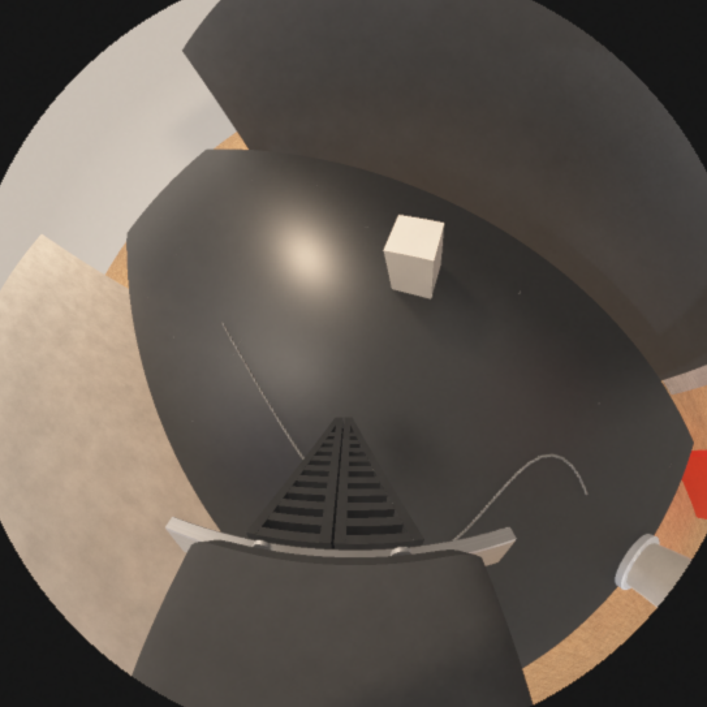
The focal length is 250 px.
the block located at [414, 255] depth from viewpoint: 20.5 cm.
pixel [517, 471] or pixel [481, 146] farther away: Pixel [481, 146].
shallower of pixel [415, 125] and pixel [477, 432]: Pixel [477, 432].
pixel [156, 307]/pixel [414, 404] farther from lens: Pixel [156, 307].
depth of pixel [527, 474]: 18.7 cm.
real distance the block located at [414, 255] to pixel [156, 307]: 53.2 cm.
